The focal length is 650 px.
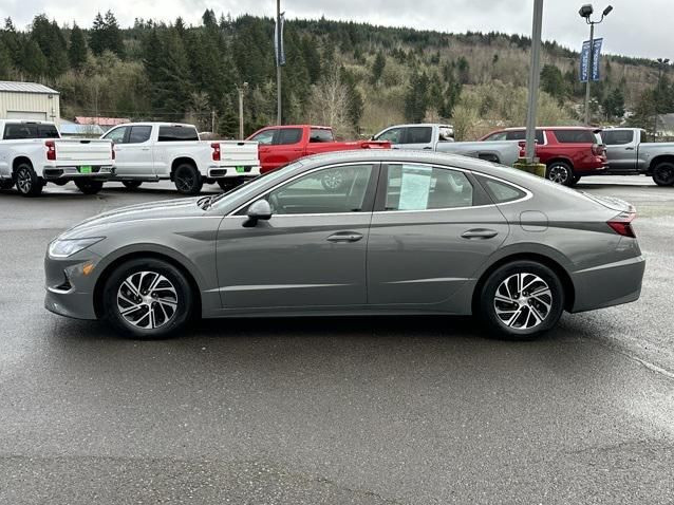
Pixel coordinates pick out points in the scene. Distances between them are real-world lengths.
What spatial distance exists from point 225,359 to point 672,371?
3.19m

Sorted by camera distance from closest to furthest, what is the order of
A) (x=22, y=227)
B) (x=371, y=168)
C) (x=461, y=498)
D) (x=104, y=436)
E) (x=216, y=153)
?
(x=461, y=498)
(x=104, y=436)
(x=371, y=168)
(x=22, y=227)
(x=216, y=153)

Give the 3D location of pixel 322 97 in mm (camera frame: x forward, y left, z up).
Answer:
(79187, 1734, 18821)

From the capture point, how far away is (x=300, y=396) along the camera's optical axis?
411 centimetres

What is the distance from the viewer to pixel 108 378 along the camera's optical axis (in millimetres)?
4371

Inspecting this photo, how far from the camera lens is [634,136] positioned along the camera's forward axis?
21.2 m

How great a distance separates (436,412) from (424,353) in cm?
108

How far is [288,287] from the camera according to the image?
504cm

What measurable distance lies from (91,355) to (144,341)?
0.43 meters

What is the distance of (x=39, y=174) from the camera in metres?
15.7

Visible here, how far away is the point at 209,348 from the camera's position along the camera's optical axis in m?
5.01

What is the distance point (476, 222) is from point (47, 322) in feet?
12.2

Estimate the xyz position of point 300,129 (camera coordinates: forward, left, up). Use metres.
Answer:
(18.36, 1.03, 3.47)

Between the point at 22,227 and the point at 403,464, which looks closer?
the point at 403,464

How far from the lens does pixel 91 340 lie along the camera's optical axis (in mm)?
5156

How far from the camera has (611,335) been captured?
17.9 ft

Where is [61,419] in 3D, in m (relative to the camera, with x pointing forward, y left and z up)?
(3.74, 1.58, -0.96)

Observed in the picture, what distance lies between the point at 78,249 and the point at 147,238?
1.82ft

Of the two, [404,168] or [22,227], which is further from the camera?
[22,227]

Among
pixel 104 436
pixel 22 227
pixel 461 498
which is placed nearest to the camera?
pixel 461 498

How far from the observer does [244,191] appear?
532 centimetres

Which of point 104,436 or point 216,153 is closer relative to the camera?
point 104,436

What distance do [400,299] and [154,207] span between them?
2.25 metres
